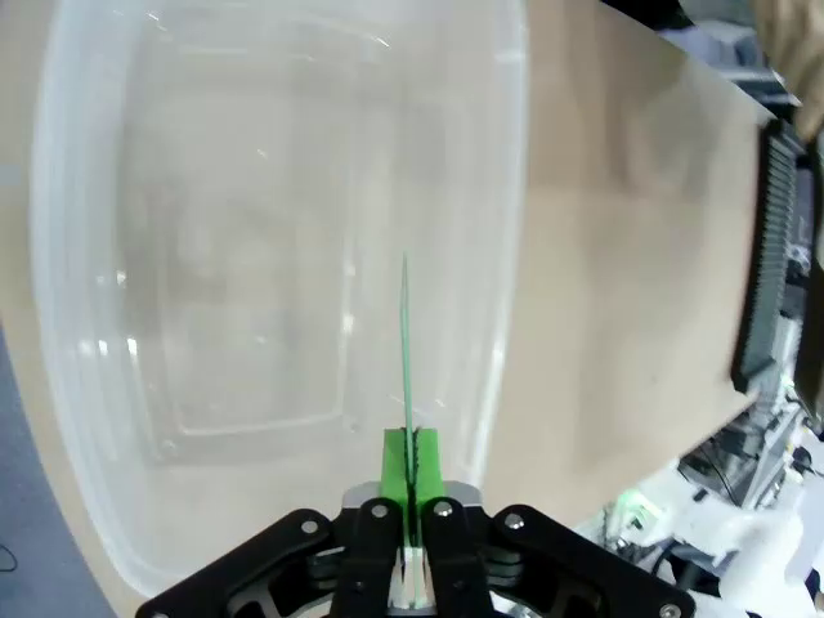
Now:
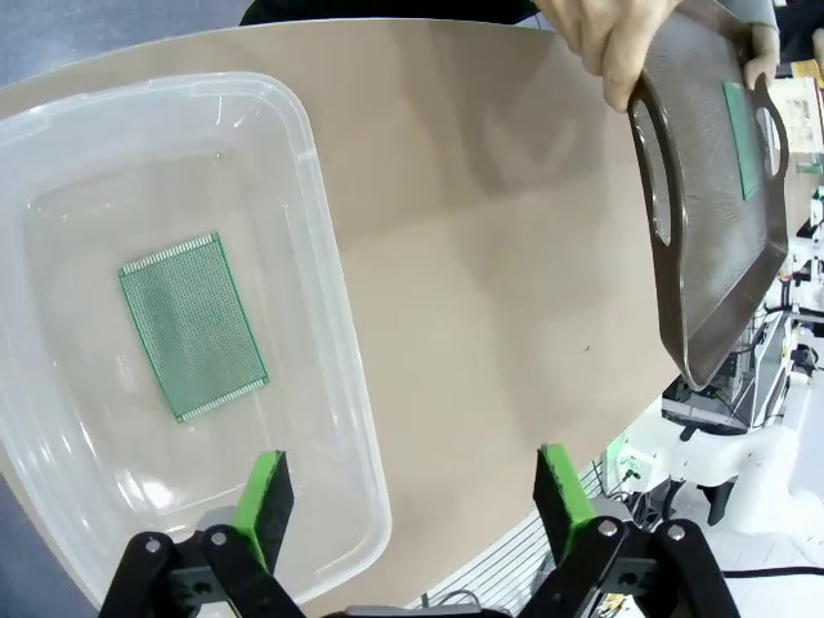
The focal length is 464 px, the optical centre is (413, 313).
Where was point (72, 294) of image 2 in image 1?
[167, 133]
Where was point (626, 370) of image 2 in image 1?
[676, 411]
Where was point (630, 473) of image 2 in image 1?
[635, 522]
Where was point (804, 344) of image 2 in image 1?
[803, 446]
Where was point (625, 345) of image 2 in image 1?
[682, 385]
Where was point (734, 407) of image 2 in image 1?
[730, 487]
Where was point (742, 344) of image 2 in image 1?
[754, 426]
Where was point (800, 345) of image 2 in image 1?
[800, 446]
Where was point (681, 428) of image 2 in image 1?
[696, 489]
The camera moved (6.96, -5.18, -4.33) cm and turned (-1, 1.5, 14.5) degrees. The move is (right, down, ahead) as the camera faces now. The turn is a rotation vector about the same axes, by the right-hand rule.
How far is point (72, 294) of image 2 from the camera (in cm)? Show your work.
Match in image 1: (167, 133)
Lens distortion: too large to triangulate
Depth ≈ 25.5 cm
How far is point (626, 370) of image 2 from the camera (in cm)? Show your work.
Match in image 1: (676, 411)
Lens distortion: too large to triangulate
Depth ≈ 65.3 cm
